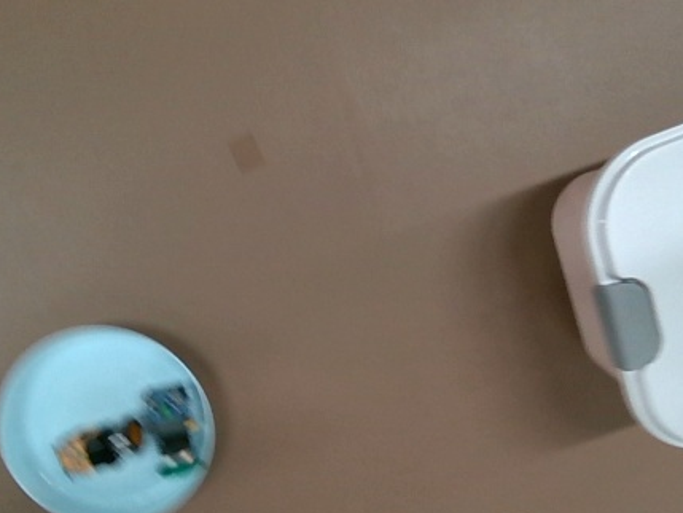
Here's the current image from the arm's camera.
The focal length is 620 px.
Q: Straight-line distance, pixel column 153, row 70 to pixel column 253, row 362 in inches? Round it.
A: 10
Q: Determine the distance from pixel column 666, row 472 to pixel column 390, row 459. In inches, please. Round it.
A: 11
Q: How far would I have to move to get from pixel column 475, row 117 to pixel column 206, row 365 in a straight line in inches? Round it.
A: 13
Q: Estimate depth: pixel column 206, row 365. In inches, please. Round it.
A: 22
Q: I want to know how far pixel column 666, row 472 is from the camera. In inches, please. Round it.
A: 23
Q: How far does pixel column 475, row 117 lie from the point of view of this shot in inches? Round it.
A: 22
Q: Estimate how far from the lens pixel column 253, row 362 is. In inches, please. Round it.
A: 22
